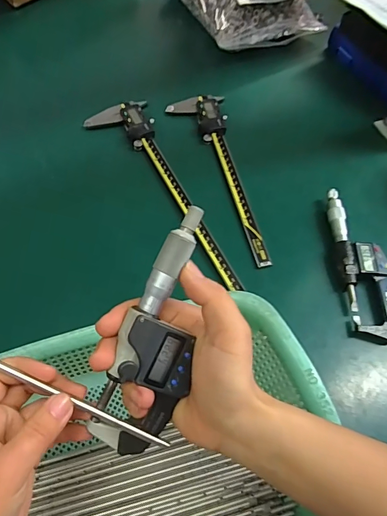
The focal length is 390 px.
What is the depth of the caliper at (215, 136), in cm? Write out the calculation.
Edge pixels: (175, 102), (271, 266)
Physical size ≈ 23.4 cm
Apparent size = √((271 - 175)² + (266 - 102)²) = 190 px
Depth = focal length · physical size / apparent size = 390 · 23.4 / 190 = 48.0 cm
